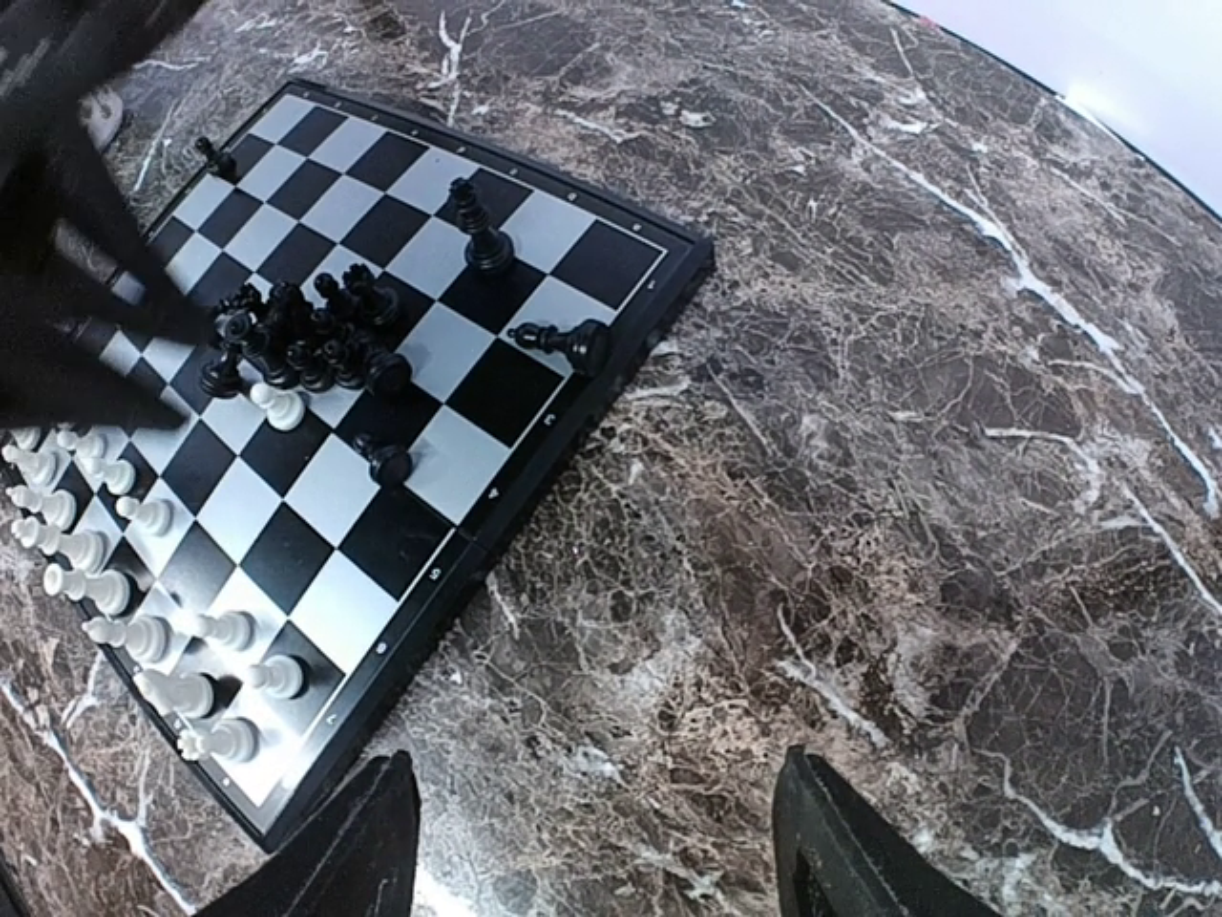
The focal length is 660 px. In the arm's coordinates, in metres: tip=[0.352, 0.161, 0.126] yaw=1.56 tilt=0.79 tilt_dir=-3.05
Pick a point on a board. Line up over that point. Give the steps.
Board: pixel (350, 568)
Where the gripper would land: (633, 733)
Gap right in the image ≈ -0.097 m
Gap up in the image ≈ 0.054 m
Image right, in the arm's axes = (cos(yaw), sin(yaw)) = (cos(1.56), sin(1.56)) = (0.011, 1.000)
Image up, in the arm's axes = (-sin(yaw), cos(yaw)) = (-1.000, 0.011)
Move = gap right · image right + gap up · image up = -0.097 · (0.011, 1.000) + 0.054 · (-1.000, 0.011) = (-0.055, -0.096) m
New position = tip + move = (0.352, 0.161) + (-0.055, -0.096) = (0.297, 0.065) m
Length of the move = √((-0.055)² + (-0.096)²) = 0.111 m
Lined up already (within 0.02 m)? 0.111 ≥ 0.02, so no
